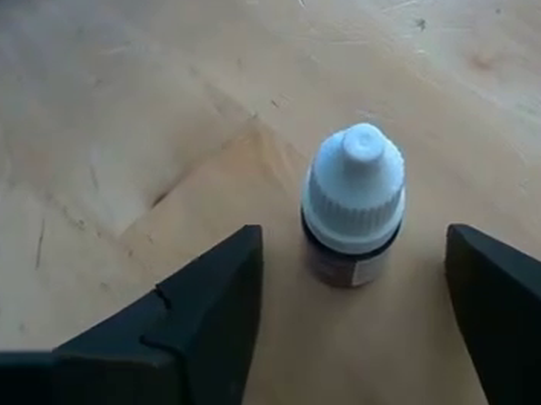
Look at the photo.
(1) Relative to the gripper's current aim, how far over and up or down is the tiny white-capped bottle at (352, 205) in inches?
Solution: 0.2 in left, 0.9 in up
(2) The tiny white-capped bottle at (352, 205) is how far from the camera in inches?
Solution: 3.1 in
